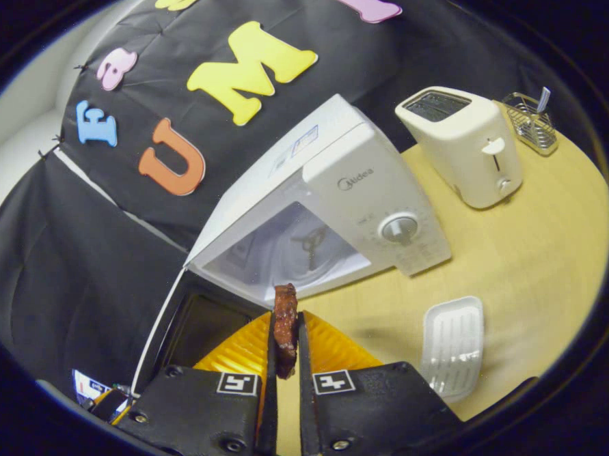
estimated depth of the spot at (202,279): 37.4 centimetres
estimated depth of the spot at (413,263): 28.0 centimetres
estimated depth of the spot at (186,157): 71.1 centimetres
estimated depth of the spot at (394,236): 23.8 centimetres
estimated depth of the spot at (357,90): 50.8 centimetres
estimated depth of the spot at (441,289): 26.6 centimetres
